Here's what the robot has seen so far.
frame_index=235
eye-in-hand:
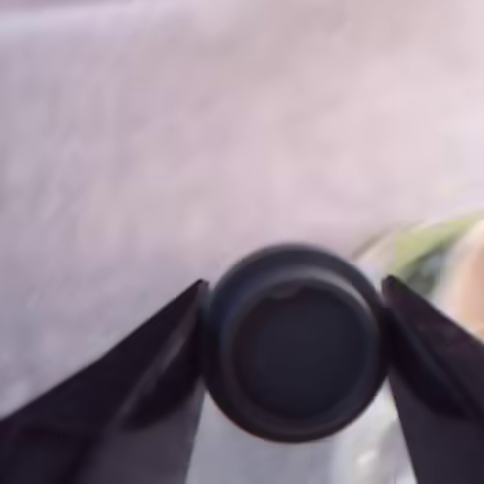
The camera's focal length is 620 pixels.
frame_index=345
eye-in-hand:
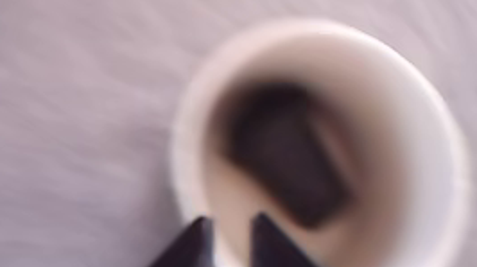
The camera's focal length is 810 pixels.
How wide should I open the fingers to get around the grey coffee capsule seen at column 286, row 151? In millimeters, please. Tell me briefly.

Looks like 31 mm.

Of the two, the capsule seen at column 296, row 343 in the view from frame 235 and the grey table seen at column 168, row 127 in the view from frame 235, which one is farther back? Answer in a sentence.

The grey table is further away.

